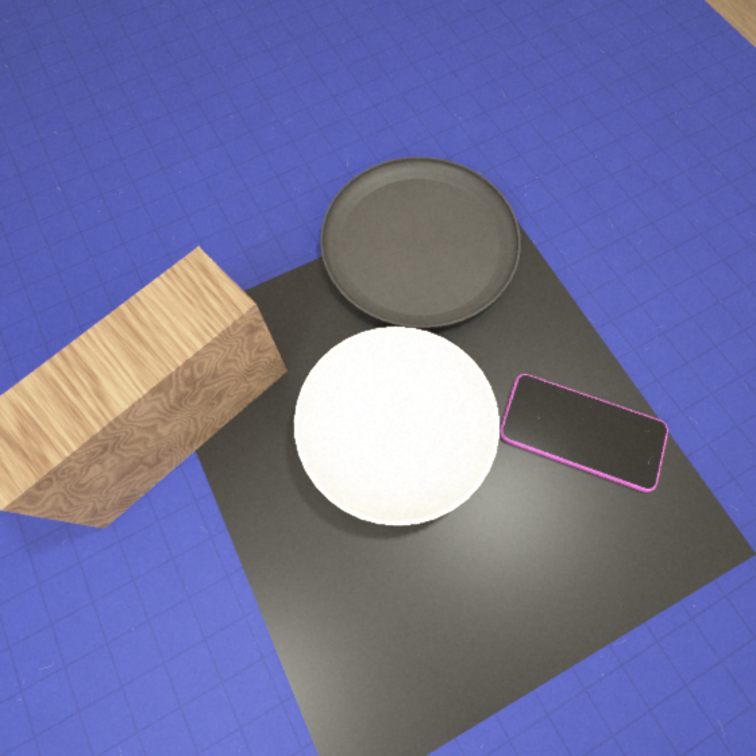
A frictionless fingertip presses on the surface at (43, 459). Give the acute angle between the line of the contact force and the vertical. About 0°
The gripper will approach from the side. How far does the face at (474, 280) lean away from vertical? About 90°
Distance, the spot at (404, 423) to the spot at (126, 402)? About 0.255 m
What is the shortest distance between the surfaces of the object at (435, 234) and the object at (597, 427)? About 0.077 m
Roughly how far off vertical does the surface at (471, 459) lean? About 36°
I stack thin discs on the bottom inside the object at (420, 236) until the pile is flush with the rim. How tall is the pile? About 0.014 m
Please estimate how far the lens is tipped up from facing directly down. About 20°
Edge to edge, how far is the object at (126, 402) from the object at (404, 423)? About 0.038 m
